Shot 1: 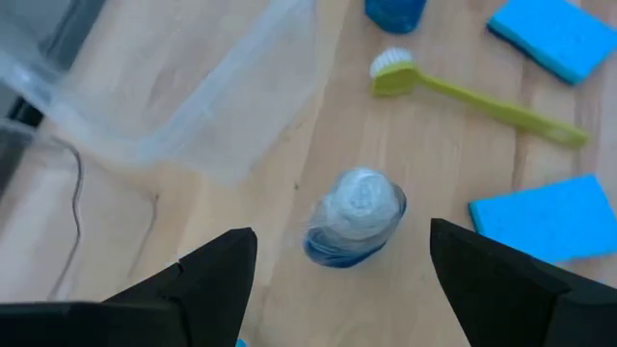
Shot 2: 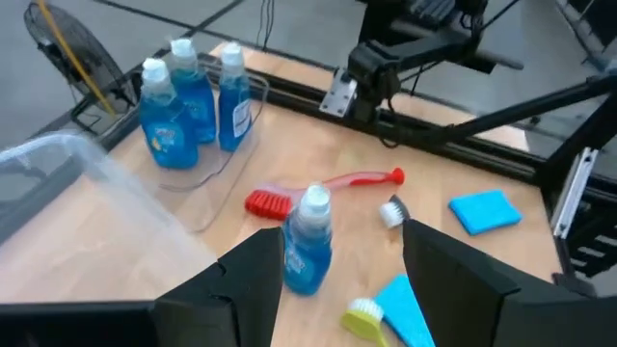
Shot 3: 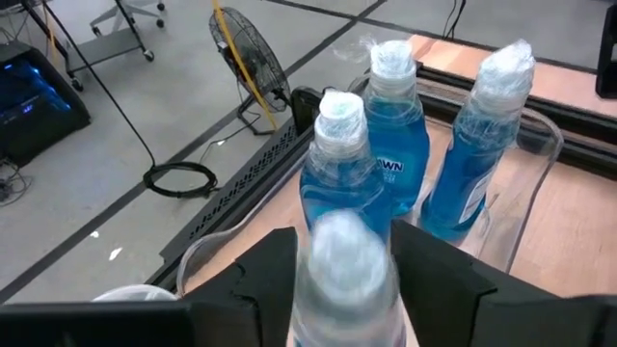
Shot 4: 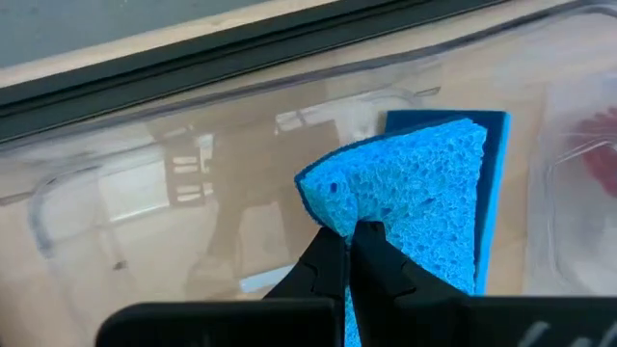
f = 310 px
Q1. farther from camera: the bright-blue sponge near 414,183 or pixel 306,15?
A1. pixel 306,15

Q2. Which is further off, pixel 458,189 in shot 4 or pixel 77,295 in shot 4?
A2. pixel 77,295 in shot 4

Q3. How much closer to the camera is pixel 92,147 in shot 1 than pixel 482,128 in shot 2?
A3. 38.0 centimeters

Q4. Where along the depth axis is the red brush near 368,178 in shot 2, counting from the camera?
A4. 50.6 centimeters

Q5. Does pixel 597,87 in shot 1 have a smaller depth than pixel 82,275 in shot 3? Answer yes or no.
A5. yes

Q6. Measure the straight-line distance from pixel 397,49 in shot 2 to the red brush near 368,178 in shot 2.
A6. 24.8 centimeters

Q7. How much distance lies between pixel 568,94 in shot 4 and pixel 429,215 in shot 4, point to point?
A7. 18.1 centimeters

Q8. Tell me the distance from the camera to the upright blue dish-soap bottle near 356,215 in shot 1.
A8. 11.8 centimeters

